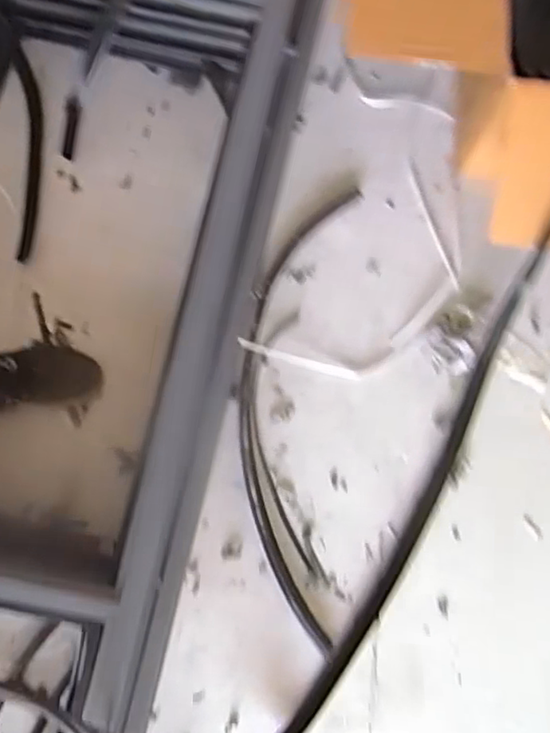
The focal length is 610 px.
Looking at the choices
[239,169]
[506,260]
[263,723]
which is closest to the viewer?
[263,723]

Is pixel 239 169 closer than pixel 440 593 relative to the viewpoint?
No

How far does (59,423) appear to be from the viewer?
3.444 feet

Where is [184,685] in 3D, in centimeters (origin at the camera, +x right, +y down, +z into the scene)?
(-14.2, 50.3, 93.6)

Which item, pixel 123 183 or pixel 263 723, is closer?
pixel 263 723

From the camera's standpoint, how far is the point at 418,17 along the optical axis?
141.0 cm

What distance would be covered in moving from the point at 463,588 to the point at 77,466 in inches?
26.46

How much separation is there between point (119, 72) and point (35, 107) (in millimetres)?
172

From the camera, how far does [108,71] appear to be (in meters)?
1.184

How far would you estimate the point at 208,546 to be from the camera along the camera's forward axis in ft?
3.237

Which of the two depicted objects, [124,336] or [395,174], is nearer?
[124,336]

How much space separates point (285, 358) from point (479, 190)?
1.496ft

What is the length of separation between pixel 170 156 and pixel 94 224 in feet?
0.632

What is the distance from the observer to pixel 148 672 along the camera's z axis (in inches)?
37.14

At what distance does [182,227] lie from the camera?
3.806 ft

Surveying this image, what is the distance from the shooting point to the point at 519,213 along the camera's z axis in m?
1.061

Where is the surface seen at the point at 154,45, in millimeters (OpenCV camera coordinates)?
(-224, -592, 1173)

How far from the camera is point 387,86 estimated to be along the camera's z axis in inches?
47.78

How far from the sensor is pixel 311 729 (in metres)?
0.925

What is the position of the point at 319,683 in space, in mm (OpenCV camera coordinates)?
(69, 493, 925)

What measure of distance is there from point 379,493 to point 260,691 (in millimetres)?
368

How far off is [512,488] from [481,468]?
0.061m

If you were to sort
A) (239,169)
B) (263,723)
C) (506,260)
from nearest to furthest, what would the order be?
1. (263,723)
2. (506,260)
3. (239,169)
